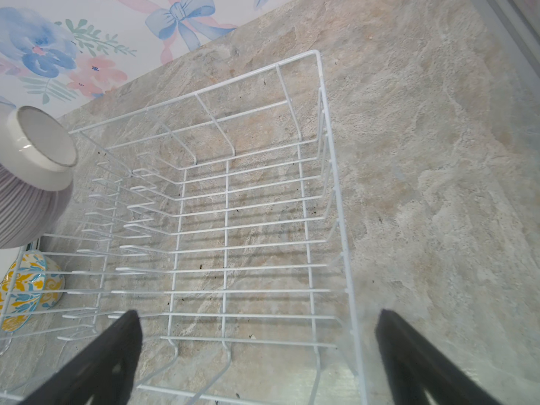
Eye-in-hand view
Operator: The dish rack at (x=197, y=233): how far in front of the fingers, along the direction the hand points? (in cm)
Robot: 25.6 cm along the approach axis.
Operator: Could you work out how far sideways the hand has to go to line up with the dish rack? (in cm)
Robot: Something like 9.2 cm left.
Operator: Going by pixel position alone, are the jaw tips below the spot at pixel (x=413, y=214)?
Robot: Yes.
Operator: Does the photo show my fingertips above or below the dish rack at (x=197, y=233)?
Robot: In the photo, the fingertips are below the dish rack at (x=197, y=233).
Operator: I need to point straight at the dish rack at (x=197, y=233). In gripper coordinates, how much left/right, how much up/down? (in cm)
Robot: The gripper should go 9.2 cm left and 15.7 cm down.
